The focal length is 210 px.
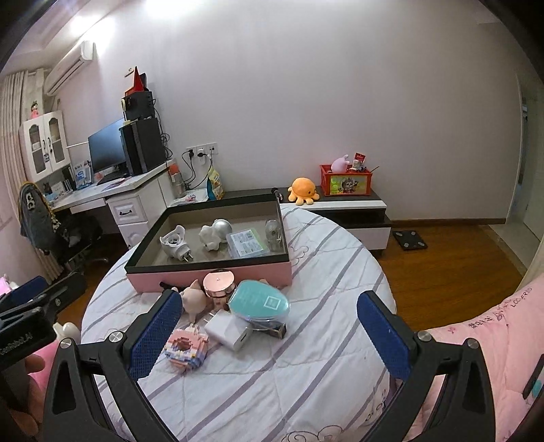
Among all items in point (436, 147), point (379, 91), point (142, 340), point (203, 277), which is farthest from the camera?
point (436, 147)

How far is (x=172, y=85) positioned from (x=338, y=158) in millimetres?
1352

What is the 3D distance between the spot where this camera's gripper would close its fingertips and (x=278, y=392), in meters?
0.139

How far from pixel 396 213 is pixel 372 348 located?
1703 millimetres

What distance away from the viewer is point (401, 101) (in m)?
1.089

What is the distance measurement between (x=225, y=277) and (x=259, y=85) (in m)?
1.370

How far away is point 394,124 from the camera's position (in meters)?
1.195

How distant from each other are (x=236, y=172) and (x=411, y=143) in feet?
4.582

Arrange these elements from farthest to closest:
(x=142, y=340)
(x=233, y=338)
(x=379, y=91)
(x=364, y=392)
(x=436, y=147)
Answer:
(x=436, y=147)
(x=379, y=91)
(x=233, y=338)
(x=364, y=392)
(x=142, y=340)

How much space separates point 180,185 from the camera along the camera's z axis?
1.454 metres

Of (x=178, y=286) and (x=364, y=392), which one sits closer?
(x=364, y=392)

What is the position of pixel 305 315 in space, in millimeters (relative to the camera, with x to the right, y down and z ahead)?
(49, 109, 262)

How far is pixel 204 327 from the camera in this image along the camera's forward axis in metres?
0.239

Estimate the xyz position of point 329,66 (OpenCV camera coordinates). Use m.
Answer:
(0.418, -1.129, 1.039)

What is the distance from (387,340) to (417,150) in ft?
5.873

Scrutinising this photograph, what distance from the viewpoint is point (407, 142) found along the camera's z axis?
4.104ft

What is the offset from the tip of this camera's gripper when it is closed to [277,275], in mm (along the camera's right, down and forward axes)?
(13, 26, 175)

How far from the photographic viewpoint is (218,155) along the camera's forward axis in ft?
4.717

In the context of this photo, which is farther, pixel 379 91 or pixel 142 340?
pixel 379 91

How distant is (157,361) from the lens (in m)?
0.206

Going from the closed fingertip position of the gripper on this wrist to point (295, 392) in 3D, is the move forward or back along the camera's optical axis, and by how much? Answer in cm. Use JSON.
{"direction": "forward", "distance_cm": 4.3}

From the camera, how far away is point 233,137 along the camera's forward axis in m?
1.362

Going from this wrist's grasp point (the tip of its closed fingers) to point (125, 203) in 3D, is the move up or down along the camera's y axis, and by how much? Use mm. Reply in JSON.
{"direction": "up", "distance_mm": 222}

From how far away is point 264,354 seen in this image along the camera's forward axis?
0.219m

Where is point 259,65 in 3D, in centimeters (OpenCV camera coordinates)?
(-6.0, -112.4, 107.5)

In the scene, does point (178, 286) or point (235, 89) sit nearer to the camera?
point (178, 286)

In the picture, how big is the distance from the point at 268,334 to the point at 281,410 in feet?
0.337
